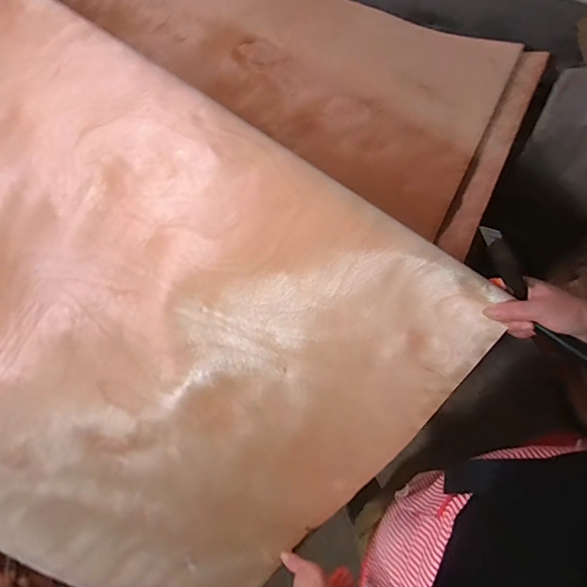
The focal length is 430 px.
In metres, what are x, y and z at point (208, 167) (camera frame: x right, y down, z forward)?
(-0.118, -0.177, 0.591)

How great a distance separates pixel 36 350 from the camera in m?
0.683

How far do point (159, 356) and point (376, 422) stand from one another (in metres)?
0.306

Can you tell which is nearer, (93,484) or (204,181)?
(204,181)

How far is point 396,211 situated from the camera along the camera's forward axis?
47.09 inches

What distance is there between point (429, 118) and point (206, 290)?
1049mm

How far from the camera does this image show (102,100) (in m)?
0.683

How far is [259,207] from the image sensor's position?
558 mm

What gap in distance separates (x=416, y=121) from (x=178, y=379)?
3.603ft

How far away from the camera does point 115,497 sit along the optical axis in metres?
0.761

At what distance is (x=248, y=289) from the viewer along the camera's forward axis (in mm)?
563

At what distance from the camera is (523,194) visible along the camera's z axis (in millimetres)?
1512

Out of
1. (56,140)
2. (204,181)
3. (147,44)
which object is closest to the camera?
(204,181)

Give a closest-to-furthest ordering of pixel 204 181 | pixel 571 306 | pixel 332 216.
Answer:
pixel 571 306 < pixel 332 216 < pixel 204 181

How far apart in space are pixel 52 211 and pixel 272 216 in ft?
1.336

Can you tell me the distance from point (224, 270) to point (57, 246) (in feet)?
1.054

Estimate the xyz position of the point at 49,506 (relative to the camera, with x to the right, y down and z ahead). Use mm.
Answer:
(-448, 387, 847)

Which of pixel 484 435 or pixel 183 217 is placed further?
pixel 484 435

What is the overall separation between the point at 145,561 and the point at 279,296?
0.629 meters

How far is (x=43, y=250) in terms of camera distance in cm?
71.1

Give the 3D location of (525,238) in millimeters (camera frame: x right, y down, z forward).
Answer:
(864, -208, 1582)

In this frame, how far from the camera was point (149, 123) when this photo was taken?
0.631 meters

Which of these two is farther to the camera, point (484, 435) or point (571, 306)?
point (484, 435)
